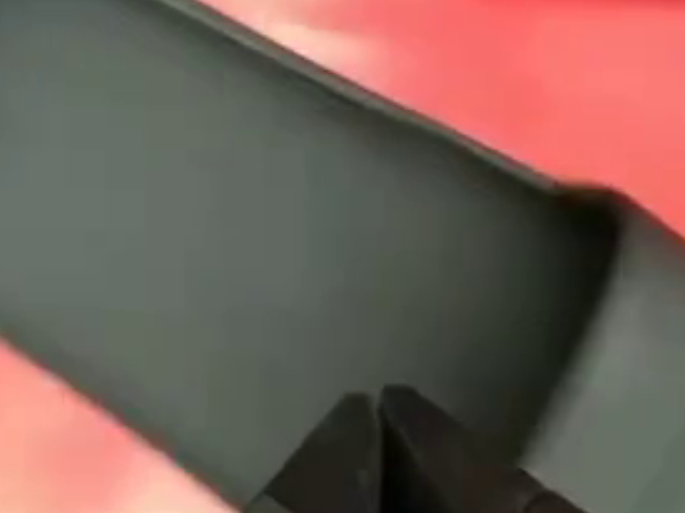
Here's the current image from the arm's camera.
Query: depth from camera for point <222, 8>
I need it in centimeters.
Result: 17.9 cm
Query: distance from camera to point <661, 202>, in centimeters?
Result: 18.4 cm
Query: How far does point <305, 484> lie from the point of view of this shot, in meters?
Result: 0.075 m
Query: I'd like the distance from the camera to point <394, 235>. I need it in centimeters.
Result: 15.4 cm
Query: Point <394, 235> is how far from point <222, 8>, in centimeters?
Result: 6.7 cm
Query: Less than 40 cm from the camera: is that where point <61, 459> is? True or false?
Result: True
